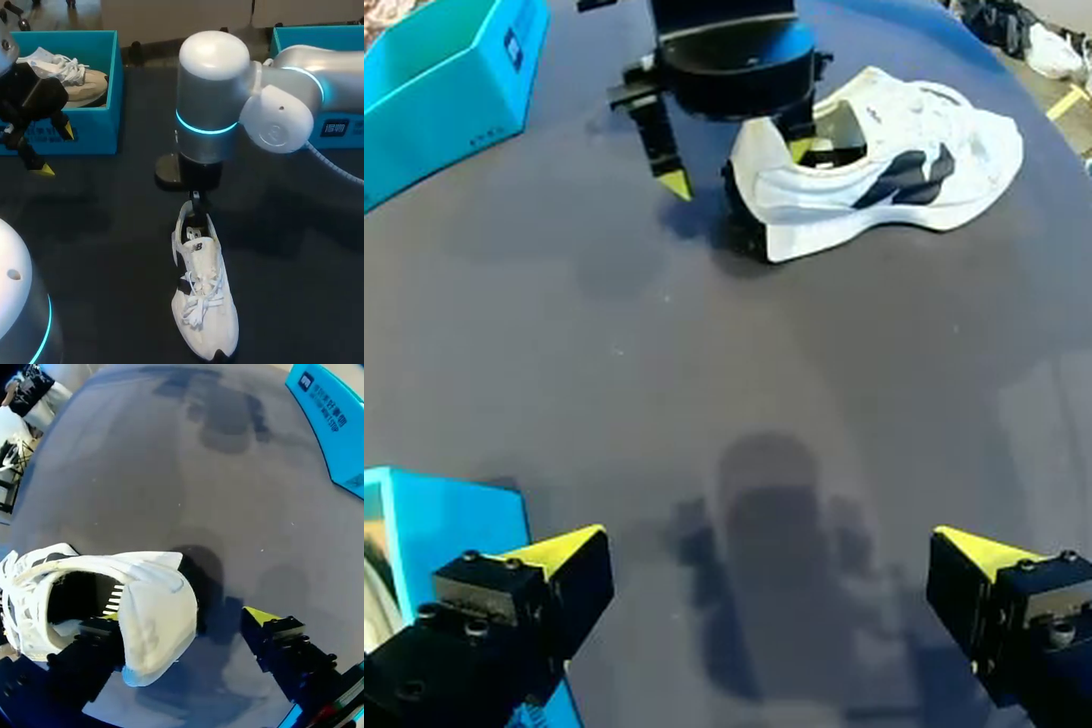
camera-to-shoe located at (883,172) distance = 288mm.
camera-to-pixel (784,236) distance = 335mm.
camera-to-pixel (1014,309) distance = 323mm.
